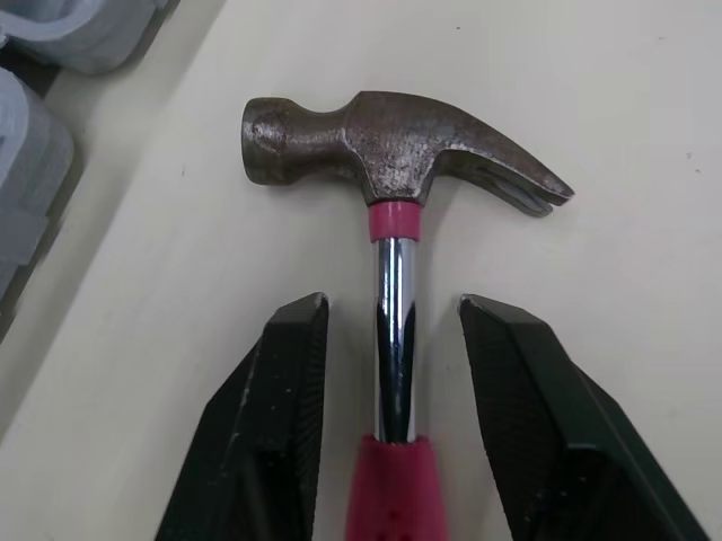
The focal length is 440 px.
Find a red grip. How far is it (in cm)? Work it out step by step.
Position in the image: (395, 506)
Edge pixels: (352, 488), (439, 488)
Apparent span = 439 − 352 = 87 px
True span ≈ 1.8 cm
Depth = focal length × true span ÷ apparent span = 440 × 1.8 ÷ 87 = 9.1 cm
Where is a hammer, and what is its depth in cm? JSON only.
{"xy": [389, 141], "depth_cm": 9.6}
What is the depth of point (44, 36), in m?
0.10
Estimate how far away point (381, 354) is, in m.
0.10
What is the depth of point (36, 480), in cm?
10.4
